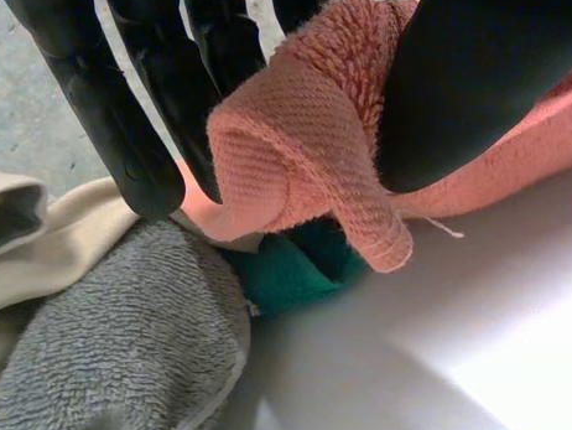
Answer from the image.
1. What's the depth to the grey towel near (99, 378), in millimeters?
I'd say 173mm.
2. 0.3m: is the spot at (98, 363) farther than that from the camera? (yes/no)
no
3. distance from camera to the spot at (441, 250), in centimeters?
Somewhere near 24.3cm.
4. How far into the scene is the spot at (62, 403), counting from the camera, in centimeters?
It's about 16.7cm away.
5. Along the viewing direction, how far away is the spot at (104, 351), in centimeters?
The camera is 17.8cm from the spot at (104, 351).
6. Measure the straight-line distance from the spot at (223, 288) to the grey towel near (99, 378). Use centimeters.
approx 7.0cm
